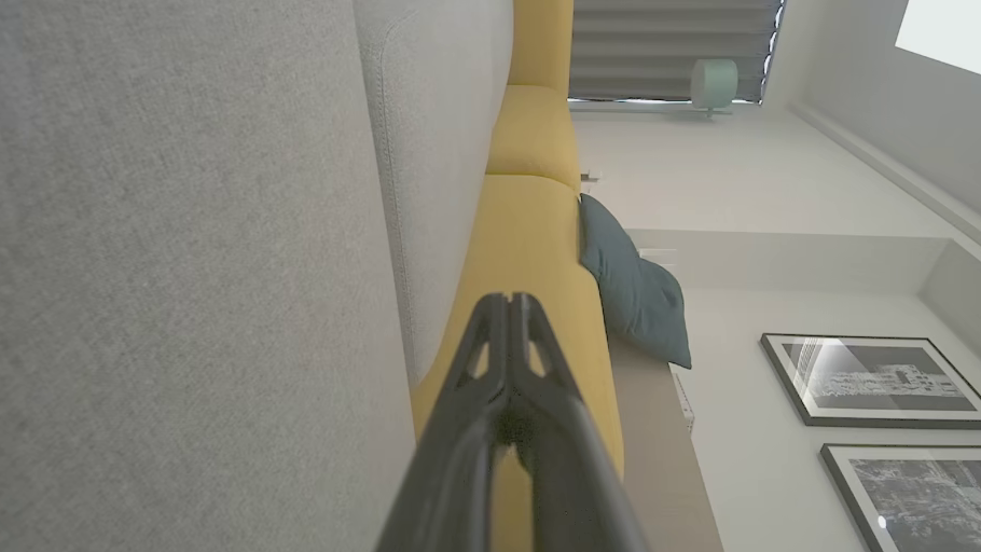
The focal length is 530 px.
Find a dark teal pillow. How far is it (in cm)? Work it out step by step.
Position in the image: (641, 295)
Edges: (603, 206), (664, 360)
Span in pixels = sqrt((664 - 603)^2 + (360 - 206)^2) = 166 px
Real span ≈ 47.8 cm
Distance = focal length * real span / span in pixels = 530 * 47.8 / 166 = 152.6 cm
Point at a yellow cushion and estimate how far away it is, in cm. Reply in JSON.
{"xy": [522, 249], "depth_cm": 132.3}
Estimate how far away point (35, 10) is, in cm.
12.7
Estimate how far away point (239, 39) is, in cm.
21.5
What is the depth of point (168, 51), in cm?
17.3
